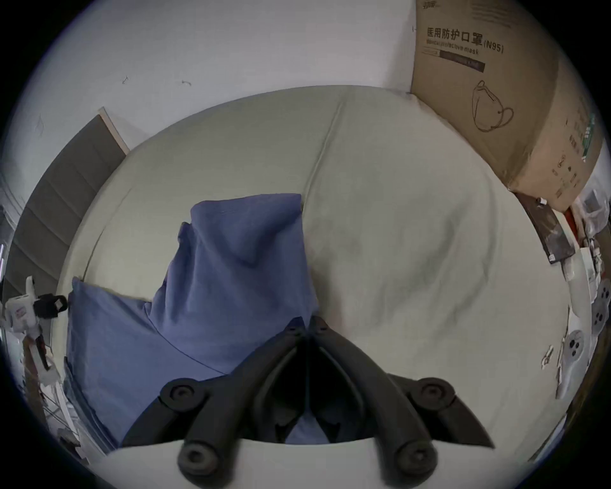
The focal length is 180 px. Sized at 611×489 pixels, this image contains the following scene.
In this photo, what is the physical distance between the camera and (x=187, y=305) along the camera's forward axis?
6.08 inches

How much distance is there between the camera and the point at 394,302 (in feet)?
0.438

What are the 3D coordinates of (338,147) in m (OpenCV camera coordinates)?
(0.050, -0.149, 0.249)

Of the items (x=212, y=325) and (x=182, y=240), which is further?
(x=182, y=240)

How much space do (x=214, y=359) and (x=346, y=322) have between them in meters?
0.120

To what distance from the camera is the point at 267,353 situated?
68mm

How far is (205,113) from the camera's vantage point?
1.705 feet

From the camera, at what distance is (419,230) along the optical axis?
0.164 meters

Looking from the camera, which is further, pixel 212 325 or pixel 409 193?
pixel 409 193

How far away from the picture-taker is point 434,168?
213 mm

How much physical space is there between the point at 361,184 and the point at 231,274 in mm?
175

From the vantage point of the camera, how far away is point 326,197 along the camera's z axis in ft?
0.647

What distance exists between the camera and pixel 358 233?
17.0 cm

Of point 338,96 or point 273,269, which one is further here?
point 338,96

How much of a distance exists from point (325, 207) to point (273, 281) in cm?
9.4

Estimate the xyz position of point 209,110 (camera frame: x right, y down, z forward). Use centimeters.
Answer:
(-39.1, -54.8, 53.4)

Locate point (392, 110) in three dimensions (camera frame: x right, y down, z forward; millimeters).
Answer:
(215, -332, 334)

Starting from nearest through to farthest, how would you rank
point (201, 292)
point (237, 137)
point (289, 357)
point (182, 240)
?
point (289, 357) → point (201, 292) → point (182, 240) → point (237, 137)

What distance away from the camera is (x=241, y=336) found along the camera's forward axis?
0.134 metres

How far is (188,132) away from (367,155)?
0.537m

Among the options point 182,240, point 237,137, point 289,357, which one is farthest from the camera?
point 237,137

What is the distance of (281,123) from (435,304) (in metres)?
0.396

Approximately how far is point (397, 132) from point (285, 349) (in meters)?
0.372
